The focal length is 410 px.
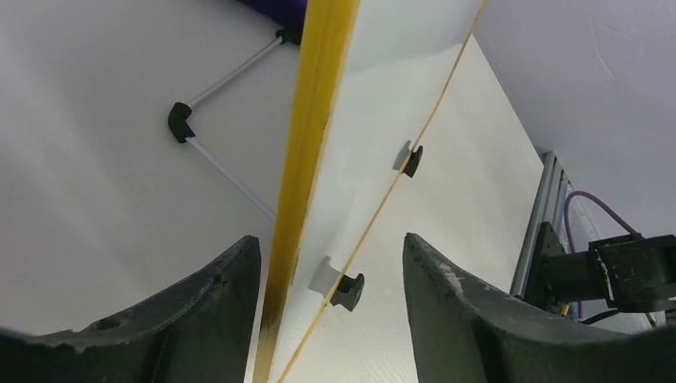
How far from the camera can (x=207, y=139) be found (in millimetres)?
259

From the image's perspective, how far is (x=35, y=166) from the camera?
19.1 centimetres

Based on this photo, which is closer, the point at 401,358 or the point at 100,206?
the point at 100,206

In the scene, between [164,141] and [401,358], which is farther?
[401,358]

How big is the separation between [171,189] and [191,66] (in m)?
0.087

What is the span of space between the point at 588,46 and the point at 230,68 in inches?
24.11

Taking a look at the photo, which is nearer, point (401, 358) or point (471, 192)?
point (401, 358)

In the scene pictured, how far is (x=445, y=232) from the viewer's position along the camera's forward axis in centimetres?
42.7

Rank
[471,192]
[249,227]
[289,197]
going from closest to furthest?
[289,197] < [249,227] < [471,192]

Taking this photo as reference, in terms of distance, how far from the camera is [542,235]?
1.905 ft

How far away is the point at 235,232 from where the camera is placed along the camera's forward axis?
0.255 m

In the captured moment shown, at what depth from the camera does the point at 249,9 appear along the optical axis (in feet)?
1.043

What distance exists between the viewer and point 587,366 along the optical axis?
1.74 inches

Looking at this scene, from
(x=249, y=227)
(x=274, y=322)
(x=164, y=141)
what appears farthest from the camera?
(x=249, y=227)

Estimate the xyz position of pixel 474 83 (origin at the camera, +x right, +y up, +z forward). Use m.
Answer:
(0.198, 0.157, 0.595)

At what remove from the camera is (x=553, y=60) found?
0.681 m

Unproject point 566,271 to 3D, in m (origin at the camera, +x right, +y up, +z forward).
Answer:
(0.289, -0.102, 0.515)

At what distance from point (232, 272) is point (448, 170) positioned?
0.395 m

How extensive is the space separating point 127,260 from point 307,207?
165 millimetres

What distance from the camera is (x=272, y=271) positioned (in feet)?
0.320

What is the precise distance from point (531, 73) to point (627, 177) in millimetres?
257

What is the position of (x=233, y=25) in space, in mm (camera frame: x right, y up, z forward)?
(-78, 124, 302)

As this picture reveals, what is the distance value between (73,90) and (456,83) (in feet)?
1.512
